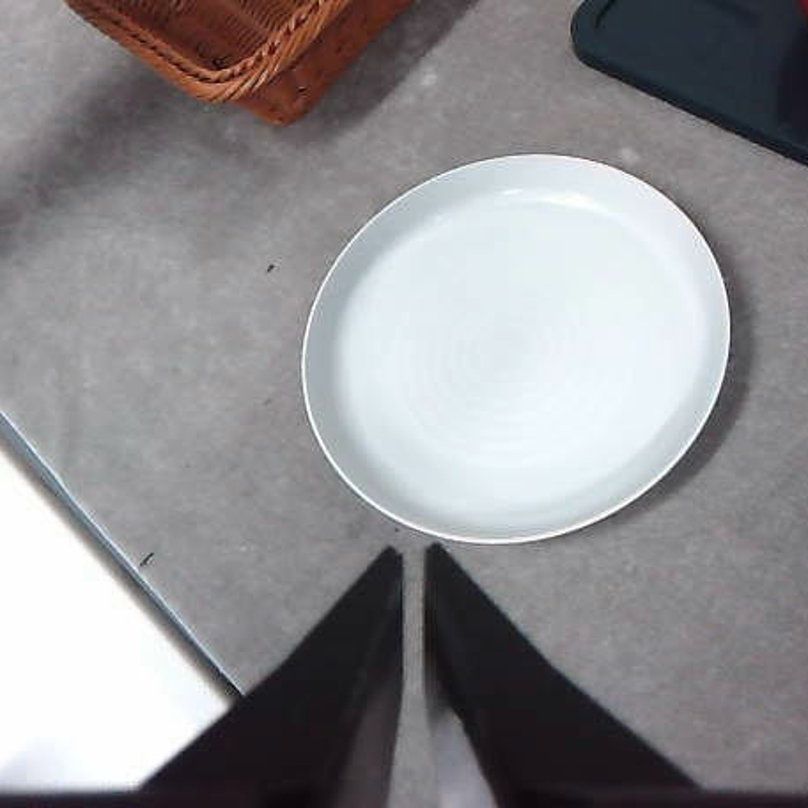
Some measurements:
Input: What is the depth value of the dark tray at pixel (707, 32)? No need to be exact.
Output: Roughly 39 centimetres.
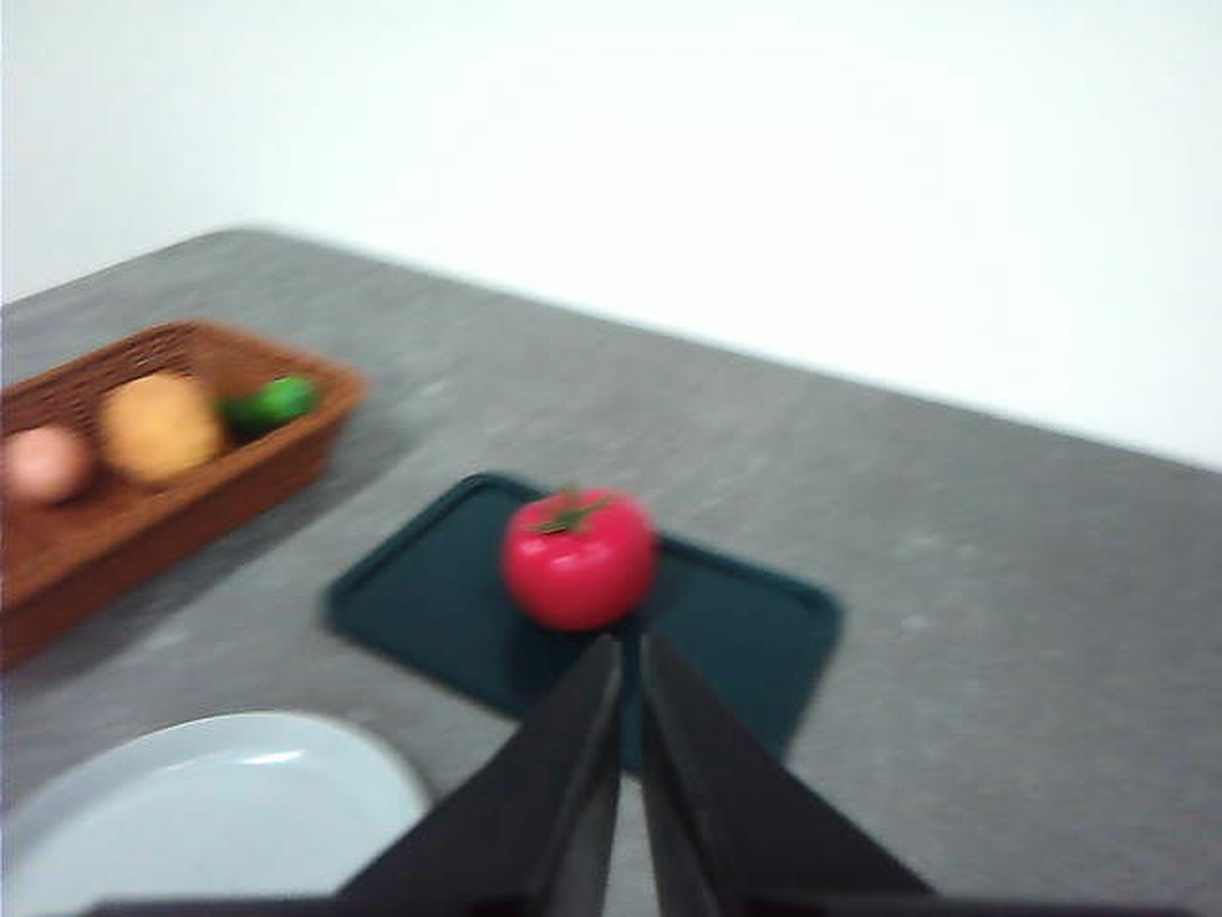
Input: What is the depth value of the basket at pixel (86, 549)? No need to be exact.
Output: Roughly 43 centimetres.
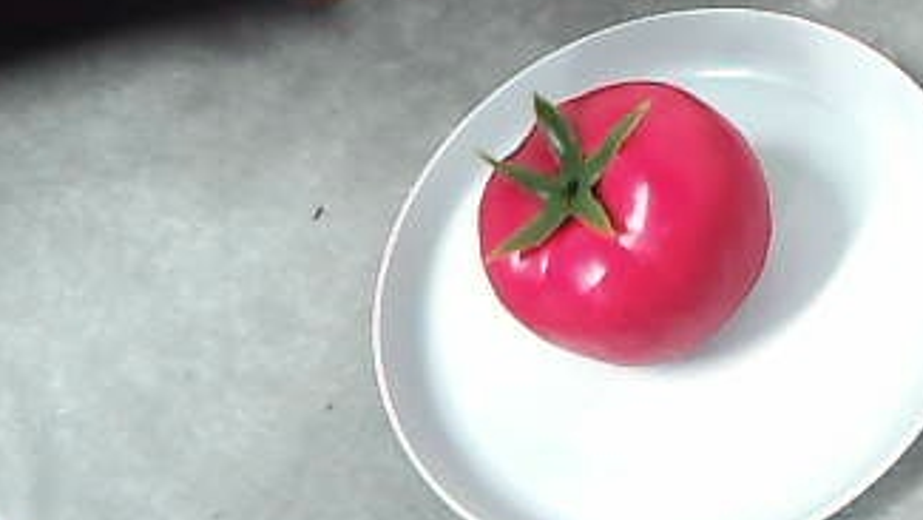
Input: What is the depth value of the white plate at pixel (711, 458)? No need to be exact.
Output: Roughly 36 centimetres.
